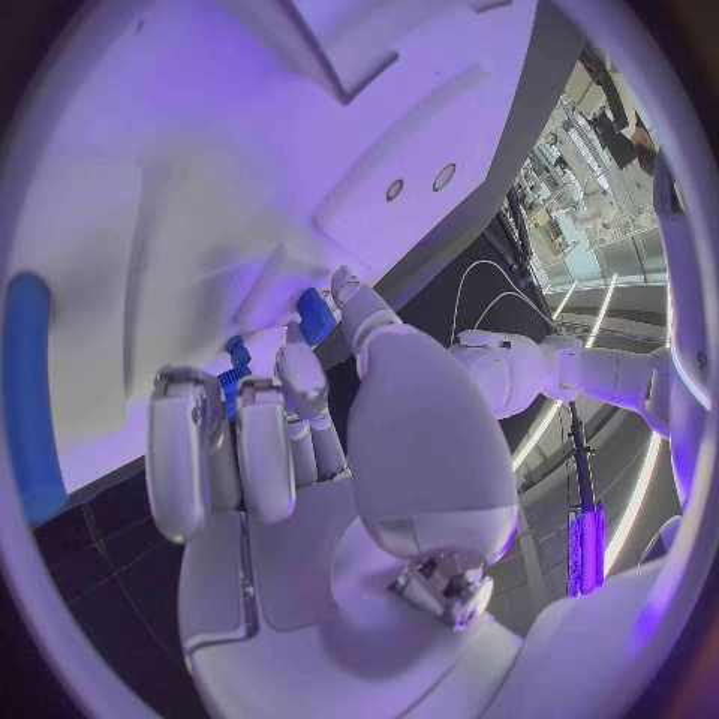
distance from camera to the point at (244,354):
12.5 cm
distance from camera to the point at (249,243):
7.6 cm
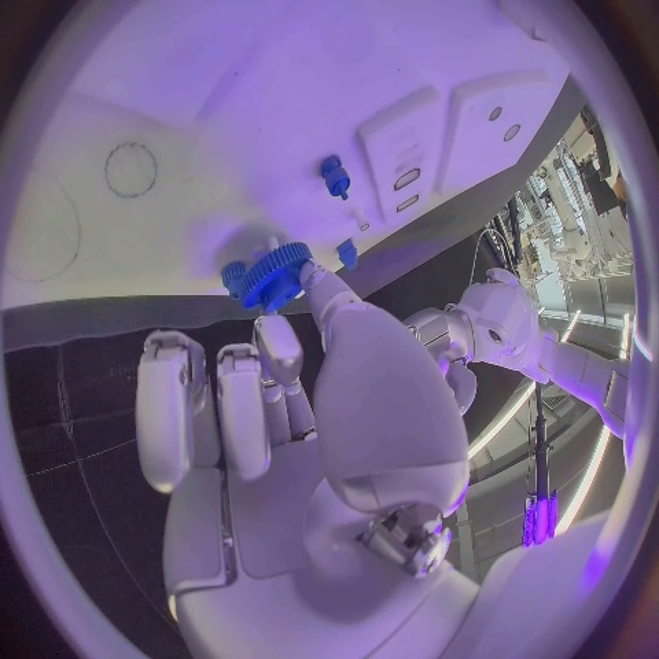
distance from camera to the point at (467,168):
12.5 cm
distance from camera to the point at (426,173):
12.1 cm
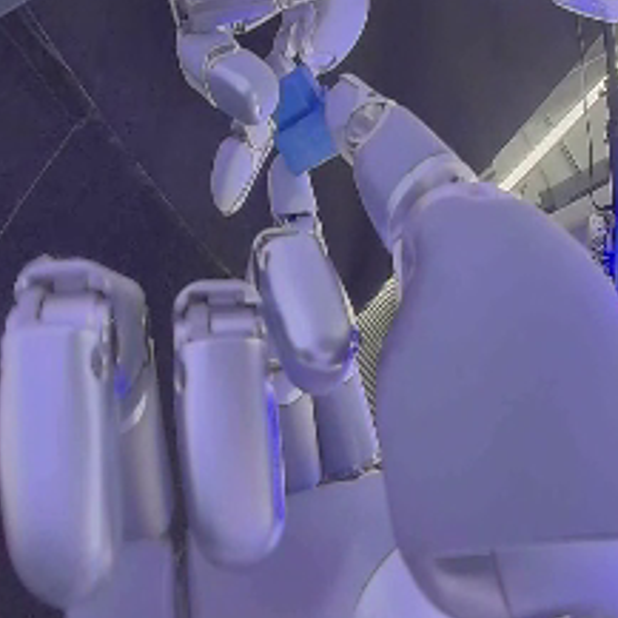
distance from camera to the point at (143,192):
87.2 cm
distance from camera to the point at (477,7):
93.0 cm
